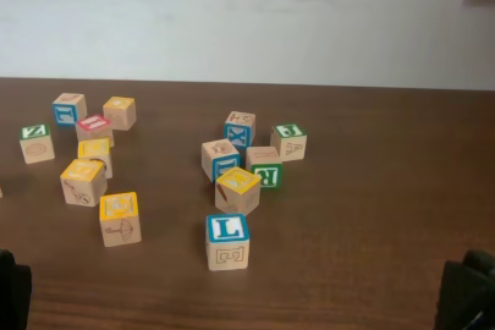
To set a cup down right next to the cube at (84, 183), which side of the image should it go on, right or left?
Left.

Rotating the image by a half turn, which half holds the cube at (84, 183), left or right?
Right.

